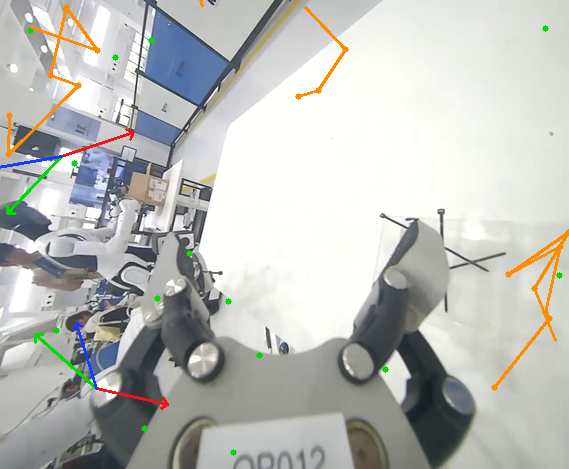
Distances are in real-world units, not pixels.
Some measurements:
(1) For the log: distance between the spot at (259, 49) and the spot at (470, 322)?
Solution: approximately 3.17 m
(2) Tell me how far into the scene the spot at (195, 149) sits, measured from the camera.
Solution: approximately 3.81 m
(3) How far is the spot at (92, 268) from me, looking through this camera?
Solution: approximately 1.47 m
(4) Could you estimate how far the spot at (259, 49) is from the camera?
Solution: approximately 2.40 m
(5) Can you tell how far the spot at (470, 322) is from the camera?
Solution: approximately 0.18 m
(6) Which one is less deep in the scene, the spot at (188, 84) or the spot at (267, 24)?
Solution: the spot at (267, 24)
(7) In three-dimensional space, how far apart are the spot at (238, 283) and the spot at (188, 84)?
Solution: approximately 4.16 m
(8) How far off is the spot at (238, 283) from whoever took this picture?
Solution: approximately 0.50 m
